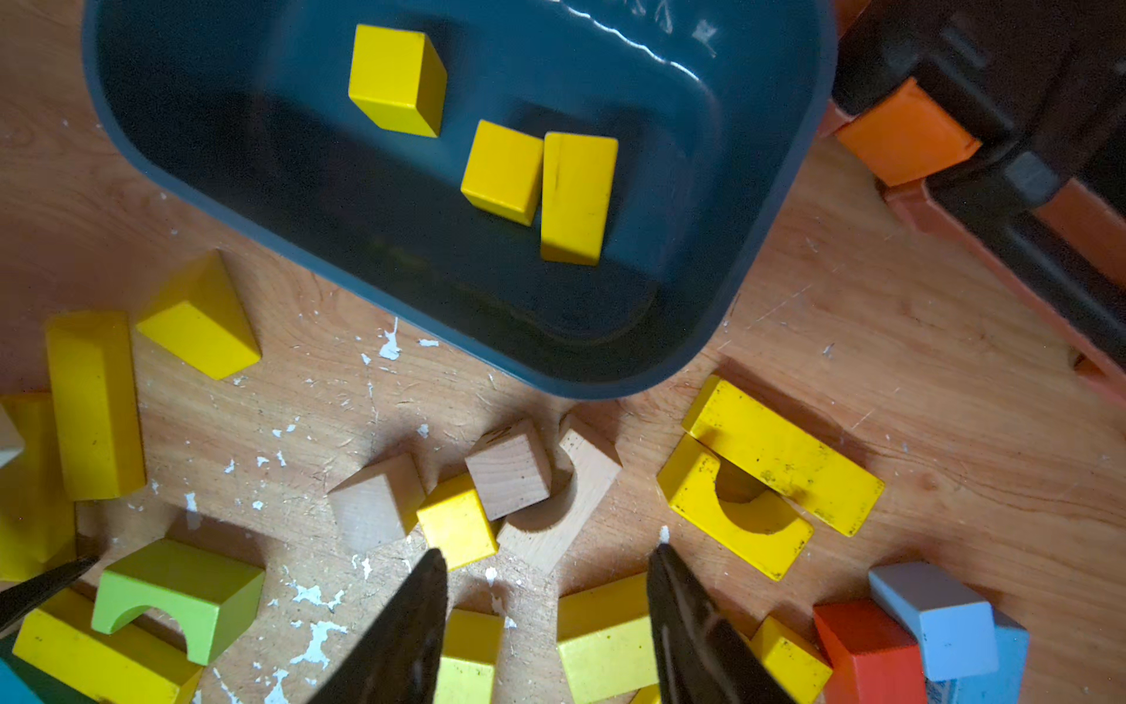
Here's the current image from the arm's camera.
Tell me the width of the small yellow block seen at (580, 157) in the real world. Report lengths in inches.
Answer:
1.1 inches
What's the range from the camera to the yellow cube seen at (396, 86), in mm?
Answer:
167 millimeters
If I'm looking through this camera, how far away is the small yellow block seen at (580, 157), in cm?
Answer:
15.9 centimeters
